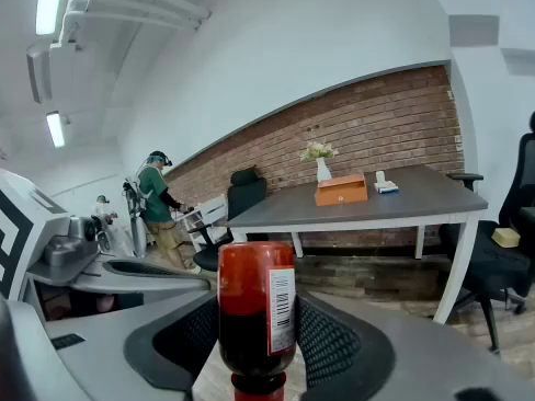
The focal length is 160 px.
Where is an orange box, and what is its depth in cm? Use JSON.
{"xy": [330, 187], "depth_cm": 82.3}
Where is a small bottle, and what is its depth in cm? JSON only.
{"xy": [257, 273], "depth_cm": 8.5}
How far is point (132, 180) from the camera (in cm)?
144.5
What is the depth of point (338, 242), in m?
1.419
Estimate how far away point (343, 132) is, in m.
1.107
